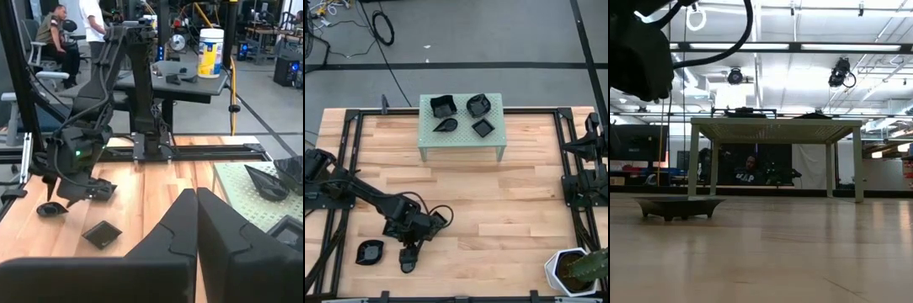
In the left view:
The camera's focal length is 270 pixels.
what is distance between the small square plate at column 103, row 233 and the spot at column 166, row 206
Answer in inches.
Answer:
6.6
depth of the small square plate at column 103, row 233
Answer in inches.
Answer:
23.1
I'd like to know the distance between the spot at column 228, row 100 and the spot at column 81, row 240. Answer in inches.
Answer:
137.7
